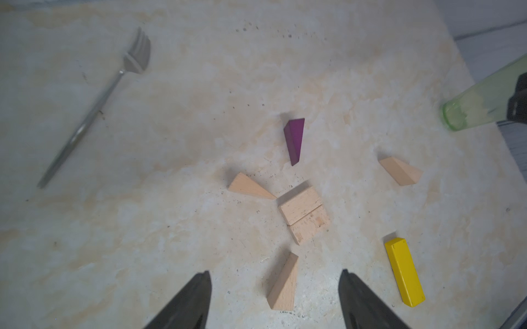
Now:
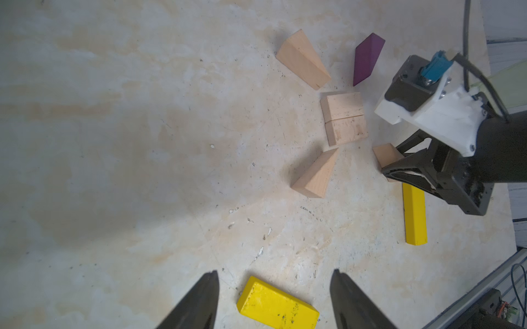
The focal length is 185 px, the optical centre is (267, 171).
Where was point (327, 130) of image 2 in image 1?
[290, 231]
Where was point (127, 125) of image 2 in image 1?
[125, 305]
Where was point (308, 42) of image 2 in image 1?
[248, 178]
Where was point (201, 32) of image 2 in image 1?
[164, 203]
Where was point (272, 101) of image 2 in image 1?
[233, 229]
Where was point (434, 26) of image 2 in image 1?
[385, 67]
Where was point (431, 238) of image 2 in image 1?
[434, 286]
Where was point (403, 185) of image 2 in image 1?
[385, 245]
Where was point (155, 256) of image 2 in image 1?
out of view
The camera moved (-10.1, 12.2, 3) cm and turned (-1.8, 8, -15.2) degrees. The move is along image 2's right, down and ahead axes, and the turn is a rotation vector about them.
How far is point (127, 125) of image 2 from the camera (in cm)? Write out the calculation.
Match in image 1: (125, 305)
Lens distortion: small, but non-square pixels can throw off triangulation
Depth ≈ 15.5 cm
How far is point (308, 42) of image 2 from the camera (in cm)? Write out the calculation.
Match in image 1: (248, 178)
Lens distortion: small, but non-square pixels can throw off triangulation
Depth ≈ 19.9 cm
